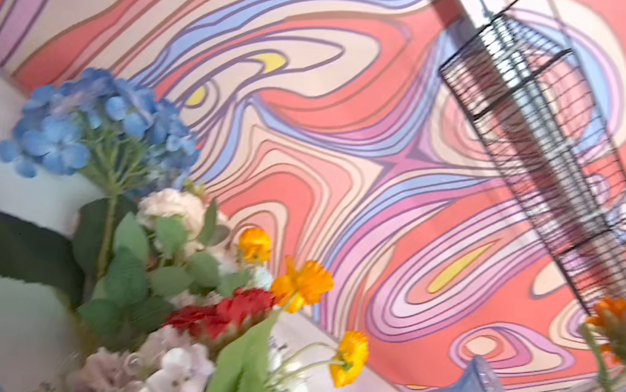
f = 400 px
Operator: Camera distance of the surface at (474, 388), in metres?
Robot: 0.477 m
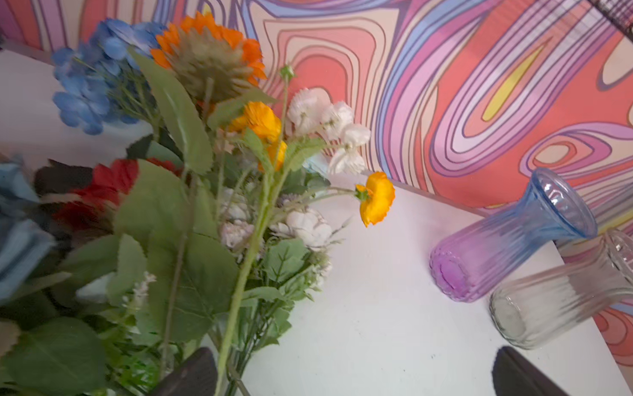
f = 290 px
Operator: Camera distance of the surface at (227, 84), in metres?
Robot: 0.294 m
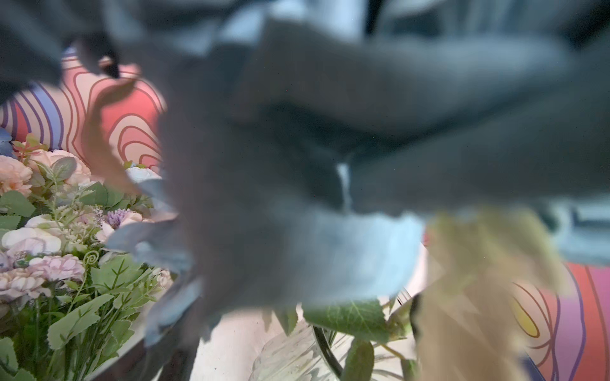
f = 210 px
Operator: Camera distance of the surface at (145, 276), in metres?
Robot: 0.255 m
